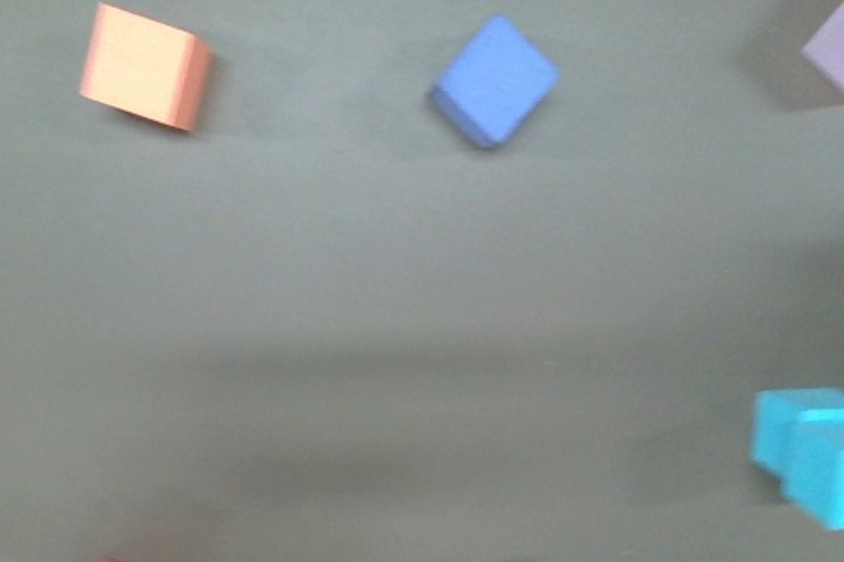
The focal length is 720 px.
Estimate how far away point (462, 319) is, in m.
0.57
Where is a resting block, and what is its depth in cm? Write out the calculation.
Pixel: (148, 67)
Edge pixels: (90, 49), (203, 86)
Size in the image = sqrt((203 - 90)^2 + (86 - 49)^2) = 119 px
Physical size ≈ 7.8 cm
Distance = focal length * physical size / size in the image = 720 * 7.8 / 119 = 47.2 cm
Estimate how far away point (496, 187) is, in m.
0.55
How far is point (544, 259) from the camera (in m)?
0.56
